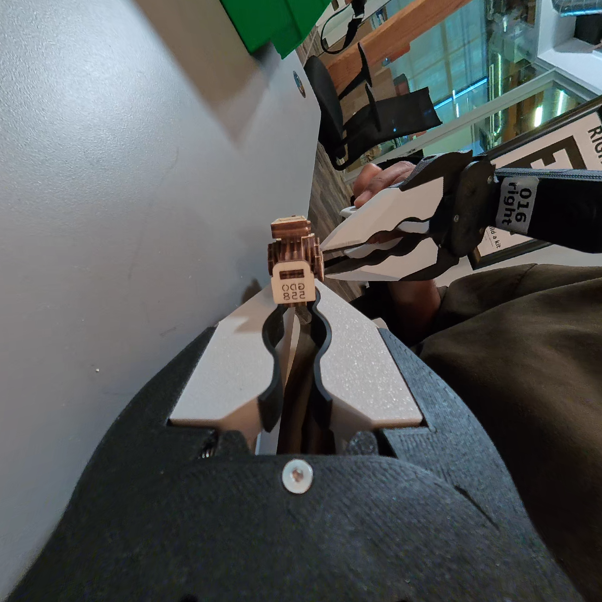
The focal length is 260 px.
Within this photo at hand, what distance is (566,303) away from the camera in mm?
256

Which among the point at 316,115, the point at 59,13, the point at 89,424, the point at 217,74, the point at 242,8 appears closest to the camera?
the point at 89,424

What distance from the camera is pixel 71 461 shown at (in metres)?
0.074

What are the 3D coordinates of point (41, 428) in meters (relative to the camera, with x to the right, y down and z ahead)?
(-0.072, 0.035, 0.071)

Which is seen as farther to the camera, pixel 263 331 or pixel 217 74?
pixel 217 74

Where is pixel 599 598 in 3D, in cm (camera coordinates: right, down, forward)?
(15.7, 15.6, 13.2)

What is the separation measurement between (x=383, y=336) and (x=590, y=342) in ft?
0.806

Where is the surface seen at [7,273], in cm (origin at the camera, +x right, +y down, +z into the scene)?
(-8.3, -0.8, 7.3)

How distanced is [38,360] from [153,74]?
15.3 cm

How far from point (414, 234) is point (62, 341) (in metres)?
0.212

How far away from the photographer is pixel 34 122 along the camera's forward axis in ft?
0.285

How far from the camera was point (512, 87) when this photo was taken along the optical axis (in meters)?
3.558

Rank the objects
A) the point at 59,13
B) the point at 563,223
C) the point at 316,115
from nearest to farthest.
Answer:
the point at 59,13 < the point at 563,223 < the point at 316,115

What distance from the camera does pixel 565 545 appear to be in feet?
0.482

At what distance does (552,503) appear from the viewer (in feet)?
0.516

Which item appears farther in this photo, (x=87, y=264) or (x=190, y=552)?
(x=87, y=264)

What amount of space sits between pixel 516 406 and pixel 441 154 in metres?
0.196

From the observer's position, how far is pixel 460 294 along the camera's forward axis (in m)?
0.376

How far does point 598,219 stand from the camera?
0.484 ft

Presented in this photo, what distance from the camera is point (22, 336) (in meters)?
0.072

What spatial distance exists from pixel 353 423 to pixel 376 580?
0.030m
